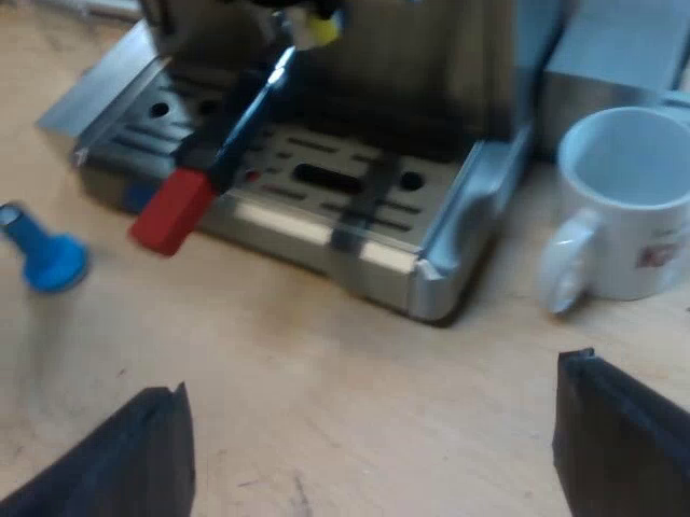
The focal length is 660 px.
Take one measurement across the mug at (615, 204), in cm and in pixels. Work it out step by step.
True size ≈ 12.0 cm
Opposite edges: (615, 108), (615, 299)
Size in the image = 299 - 108 = 191 px
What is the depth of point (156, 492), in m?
0.09
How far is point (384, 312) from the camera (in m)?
0.45
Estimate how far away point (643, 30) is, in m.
0.46
